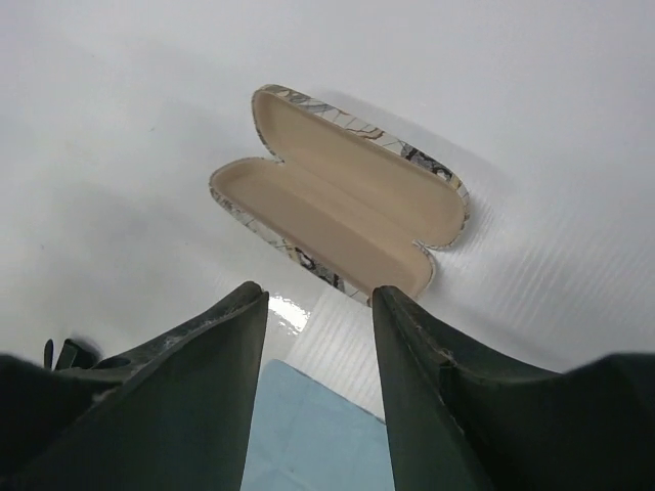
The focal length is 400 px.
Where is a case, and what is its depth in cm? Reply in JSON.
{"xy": [346, 198], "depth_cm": 27.9}
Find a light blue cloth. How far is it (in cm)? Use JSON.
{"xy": [314, 442], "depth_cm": 27.6}
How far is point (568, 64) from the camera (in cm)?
23.3
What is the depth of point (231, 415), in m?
0.10
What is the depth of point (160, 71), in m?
0.36
